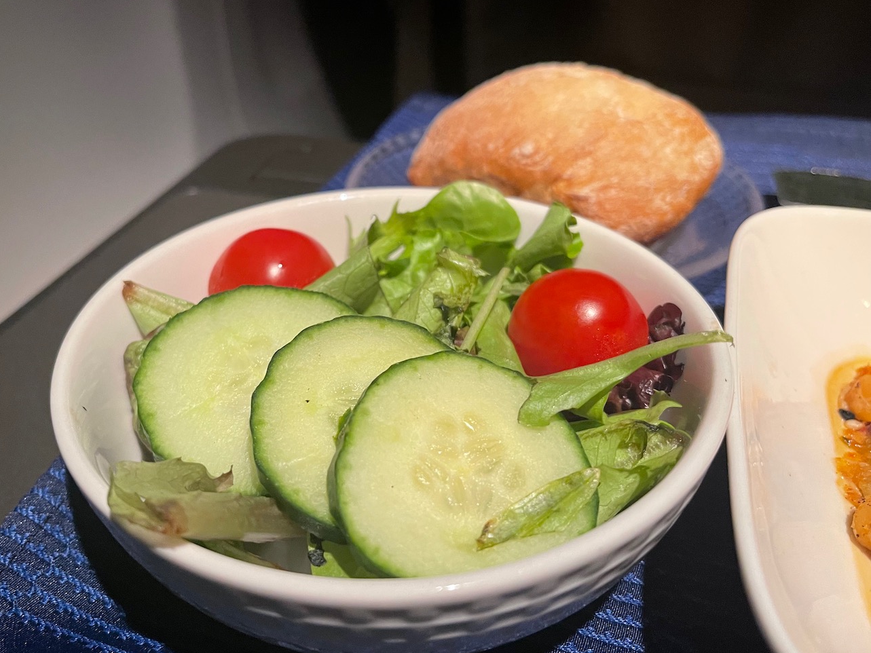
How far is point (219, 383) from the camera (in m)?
0.134
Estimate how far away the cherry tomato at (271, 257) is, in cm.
16.6
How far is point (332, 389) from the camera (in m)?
0.122
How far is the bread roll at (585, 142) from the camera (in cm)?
23.1
